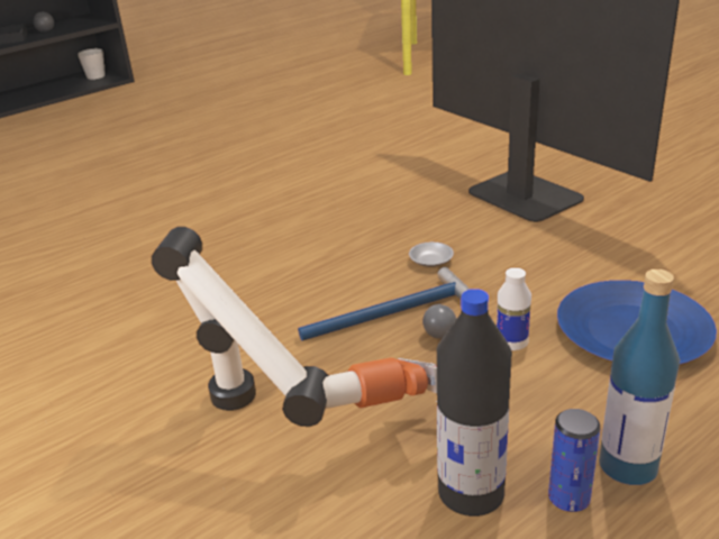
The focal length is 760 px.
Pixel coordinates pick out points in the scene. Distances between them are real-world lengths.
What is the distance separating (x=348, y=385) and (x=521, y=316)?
14.13 inches

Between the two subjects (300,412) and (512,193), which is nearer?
(300,412)

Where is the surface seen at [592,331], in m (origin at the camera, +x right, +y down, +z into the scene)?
(0.392, 0.105, 1.304)

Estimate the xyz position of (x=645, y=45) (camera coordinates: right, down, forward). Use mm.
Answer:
(505, -396, 1373)

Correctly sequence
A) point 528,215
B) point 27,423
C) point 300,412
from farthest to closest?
point 528,215 → point 27,423 → point 300,412

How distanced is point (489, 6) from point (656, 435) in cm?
101.4

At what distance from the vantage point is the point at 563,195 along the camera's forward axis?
1727mm

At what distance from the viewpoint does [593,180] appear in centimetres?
180.8

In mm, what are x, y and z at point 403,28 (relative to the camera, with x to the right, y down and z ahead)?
(144, -788, 2510)

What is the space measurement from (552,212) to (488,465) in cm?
84.3

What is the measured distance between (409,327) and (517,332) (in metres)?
0.193

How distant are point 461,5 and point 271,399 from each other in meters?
0.999

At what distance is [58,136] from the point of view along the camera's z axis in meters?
2.309

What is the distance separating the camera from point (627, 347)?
0.939 m

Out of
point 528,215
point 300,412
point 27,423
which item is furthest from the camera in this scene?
point 528,215

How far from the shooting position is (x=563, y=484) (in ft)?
3.167

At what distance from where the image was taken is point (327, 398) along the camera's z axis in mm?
1018

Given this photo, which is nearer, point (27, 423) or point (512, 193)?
point (27, 423)

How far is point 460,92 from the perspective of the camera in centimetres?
180.4

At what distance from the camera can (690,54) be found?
2.567m

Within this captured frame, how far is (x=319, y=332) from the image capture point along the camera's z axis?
1331 millimetres

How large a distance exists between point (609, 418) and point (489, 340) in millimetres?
245
